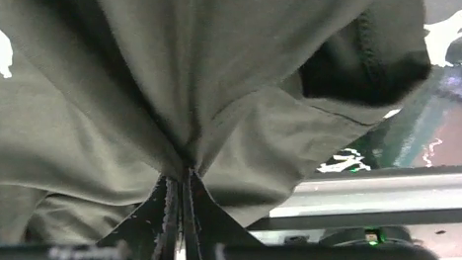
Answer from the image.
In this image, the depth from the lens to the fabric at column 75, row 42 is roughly 5 inches.
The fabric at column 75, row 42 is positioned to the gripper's left.
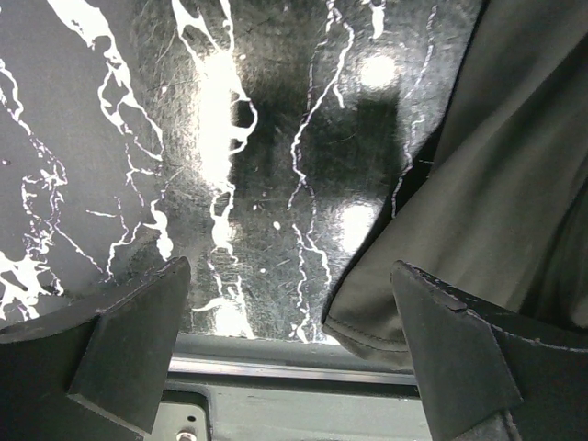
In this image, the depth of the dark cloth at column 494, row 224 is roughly 7 inches.
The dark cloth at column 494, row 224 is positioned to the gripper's right.
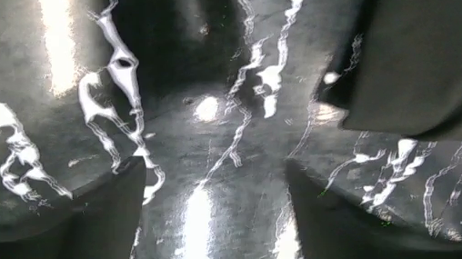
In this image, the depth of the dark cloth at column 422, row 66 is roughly 6 inches.
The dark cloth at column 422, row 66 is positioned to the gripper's right.
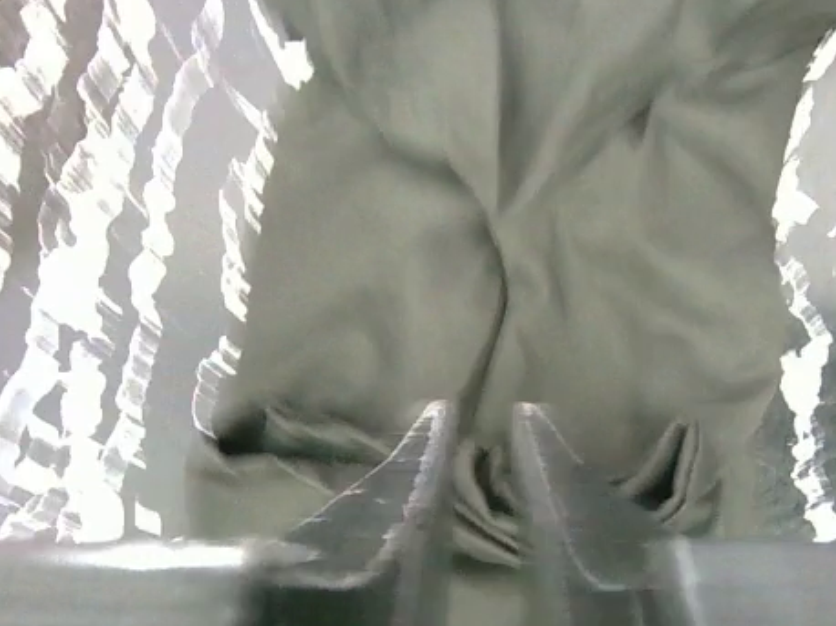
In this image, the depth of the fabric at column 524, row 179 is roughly 12 inches.
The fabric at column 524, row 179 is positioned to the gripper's right.
